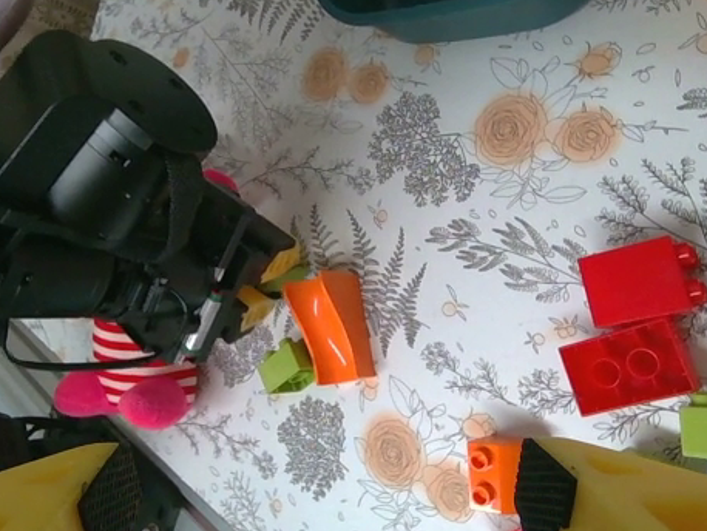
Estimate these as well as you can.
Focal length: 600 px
When pixel (28, 267) and pixel (689, 57) are compared by distance to the camera, the closer is pixel (28, 267).
From where the picture was taken, pixel (229, 261) is about thirty-one centimetres away.
Pixel (460, 446) is at a depth of thirty-three centimetres.
The camera sees pixel (559, 530) at a depth of eight centimetres.
